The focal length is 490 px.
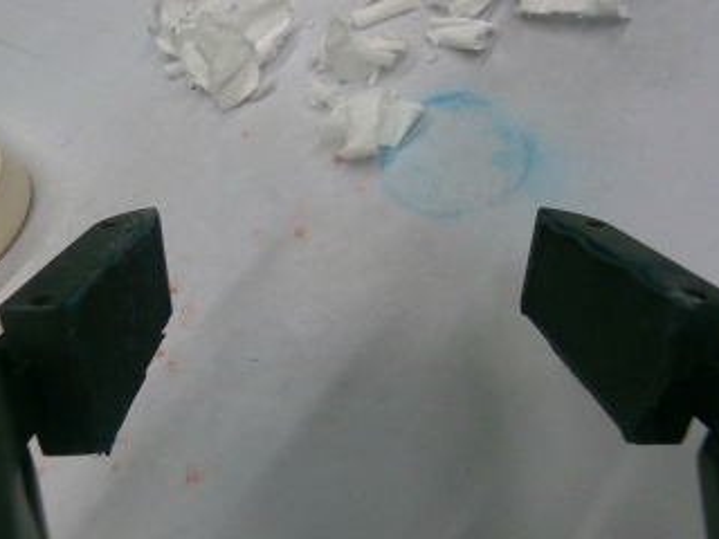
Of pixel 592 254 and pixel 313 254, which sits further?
pixel 313 254

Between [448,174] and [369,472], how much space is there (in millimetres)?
87

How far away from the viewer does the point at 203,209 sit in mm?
166

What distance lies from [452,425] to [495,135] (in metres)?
0.088

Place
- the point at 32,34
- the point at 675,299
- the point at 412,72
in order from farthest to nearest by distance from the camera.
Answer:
the point at 32,34
the point at 412,72
the point at 675,299

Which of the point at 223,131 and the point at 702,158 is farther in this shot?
the point at 223,131

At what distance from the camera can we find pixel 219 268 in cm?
15.2

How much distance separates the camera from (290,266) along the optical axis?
0.146 m

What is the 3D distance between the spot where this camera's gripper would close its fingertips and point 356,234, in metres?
0.039

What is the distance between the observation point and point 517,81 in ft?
0.524

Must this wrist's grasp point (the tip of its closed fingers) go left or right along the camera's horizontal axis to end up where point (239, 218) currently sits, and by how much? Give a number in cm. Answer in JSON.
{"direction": "left", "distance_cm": 3.6}

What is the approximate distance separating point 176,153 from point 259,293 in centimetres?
7.7

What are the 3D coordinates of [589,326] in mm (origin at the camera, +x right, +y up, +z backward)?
(40, -10, -88)

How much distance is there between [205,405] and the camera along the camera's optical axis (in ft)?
0.430

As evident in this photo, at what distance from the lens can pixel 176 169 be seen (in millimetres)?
179

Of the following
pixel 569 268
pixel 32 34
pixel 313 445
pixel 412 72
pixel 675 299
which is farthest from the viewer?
pixel 32 34

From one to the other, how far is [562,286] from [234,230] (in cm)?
10.3

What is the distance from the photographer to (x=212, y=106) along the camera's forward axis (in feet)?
0.630

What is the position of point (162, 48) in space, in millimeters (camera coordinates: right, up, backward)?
(-92, 104, -221)

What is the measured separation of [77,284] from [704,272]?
13.2 cm

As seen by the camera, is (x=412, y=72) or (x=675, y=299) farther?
(x=412, y=72)

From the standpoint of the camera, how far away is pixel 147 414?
13.4cm

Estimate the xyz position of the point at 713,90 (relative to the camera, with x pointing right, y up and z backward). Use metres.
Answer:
(0.097, 0.049, -0.142)

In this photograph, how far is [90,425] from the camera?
0.071 m

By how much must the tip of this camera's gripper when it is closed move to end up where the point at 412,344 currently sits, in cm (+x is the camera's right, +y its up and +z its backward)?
(1.7, -2.4, -1.9)

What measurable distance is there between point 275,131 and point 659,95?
120 mm

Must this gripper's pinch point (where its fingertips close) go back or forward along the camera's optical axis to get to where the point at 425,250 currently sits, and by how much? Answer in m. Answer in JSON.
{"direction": "forward", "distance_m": 0.031}
